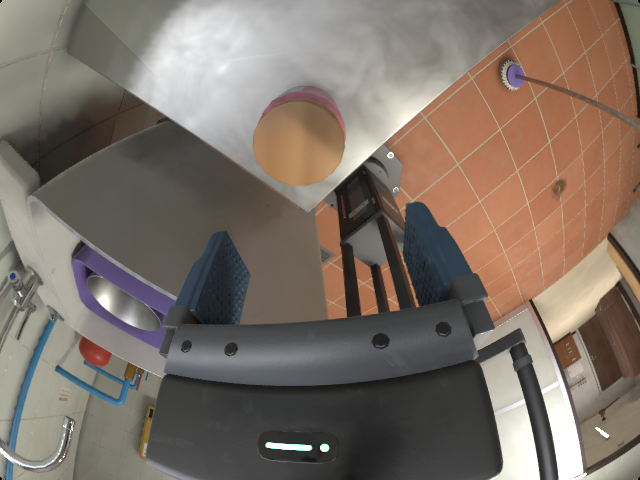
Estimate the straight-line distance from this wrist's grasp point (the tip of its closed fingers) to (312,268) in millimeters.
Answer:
302

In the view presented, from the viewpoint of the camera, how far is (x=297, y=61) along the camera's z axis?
192 millimetres

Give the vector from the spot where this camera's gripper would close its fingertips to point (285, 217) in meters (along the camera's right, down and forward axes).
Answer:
(-0.068, -0.047, 0.344)

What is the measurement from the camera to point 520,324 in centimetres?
183.0

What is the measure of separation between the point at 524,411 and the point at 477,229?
78.75 inches

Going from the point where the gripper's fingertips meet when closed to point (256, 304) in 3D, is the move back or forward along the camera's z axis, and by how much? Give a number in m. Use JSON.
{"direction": "forward", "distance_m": 0.158}

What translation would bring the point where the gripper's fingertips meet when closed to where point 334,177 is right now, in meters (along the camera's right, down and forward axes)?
(0.018, -0.077, 0.151)

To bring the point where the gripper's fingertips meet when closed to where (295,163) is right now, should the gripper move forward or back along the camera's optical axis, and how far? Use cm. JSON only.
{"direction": "forward", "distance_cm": 3.5}

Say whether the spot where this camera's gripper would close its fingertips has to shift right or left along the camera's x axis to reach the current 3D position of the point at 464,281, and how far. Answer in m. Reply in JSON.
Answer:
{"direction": "right", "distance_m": 0.050}

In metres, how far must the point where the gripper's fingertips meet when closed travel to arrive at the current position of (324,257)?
1.268

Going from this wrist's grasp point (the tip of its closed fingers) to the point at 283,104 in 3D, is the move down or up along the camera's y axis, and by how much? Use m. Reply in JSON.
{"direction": "up", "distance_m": 0.090}

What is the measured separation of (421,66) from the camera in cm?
18.9

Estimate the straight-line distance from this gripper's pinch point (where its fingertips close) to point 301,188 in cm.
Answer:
17.5

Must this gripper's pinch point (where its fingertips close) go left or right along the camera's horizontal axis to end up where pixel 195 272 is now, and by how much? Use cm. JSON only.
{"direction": "left", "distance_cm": 5.7}

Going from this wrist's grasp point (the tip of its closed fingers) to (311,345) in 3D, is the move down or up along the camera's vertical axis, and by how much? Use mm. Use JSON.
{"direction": "down", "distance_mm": 27}

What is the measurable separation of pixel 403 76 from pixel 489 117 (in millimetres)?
1005

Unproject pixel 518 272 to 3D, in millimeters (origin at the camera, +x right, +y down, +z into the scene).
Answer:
(1700, 278, 1549)

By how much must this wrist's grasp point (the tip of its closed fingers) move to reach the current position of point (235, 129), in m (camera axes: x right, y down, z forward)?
(-0.094, -0.126, 0.108)

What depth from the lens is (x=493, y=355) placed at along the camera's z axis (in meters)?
0.304

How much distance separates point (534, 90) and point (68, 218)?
5.166ft
